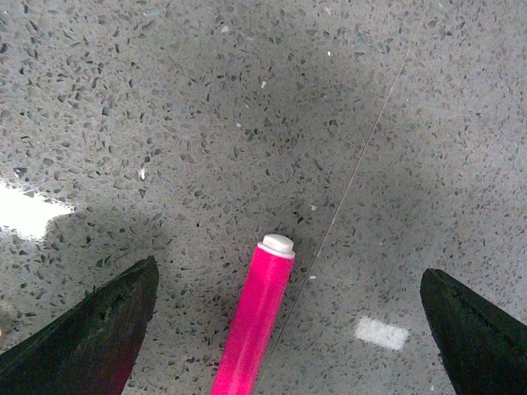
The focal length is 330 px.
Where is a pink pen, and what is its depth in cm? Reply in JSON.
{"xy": [273, 258], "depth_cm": 11.9}
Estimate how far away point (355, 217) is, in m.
0.145
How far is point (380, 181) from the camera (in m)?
0.148
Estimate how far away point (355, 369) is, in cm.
15.4
